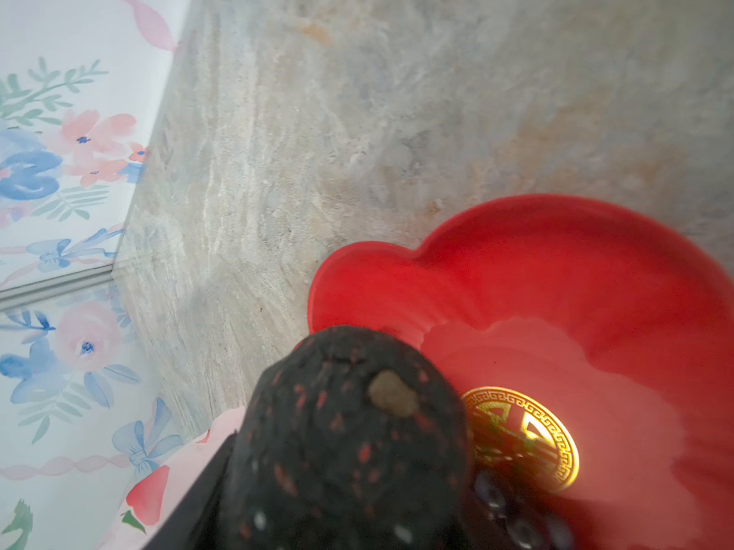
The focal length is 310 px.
Which sits closer to the camera, point (191,312) or the avocado at (351,453), in this frame? The avocado at (351,453).
Determine whether point (230,352) or point (509,355) is closer to the camera. Point (509,355).
I'd like the distance from the camera to point (164,98). Around 30.6 centimeters.
Distance of point (142,476) from the lens? Around 60.4 centimeters.
How far is point (514,315) from me, looking through this camera? Around 16.0 centimeters.
How far away from the viewer does point (87,398) sit? Around 57.8 centimeters.
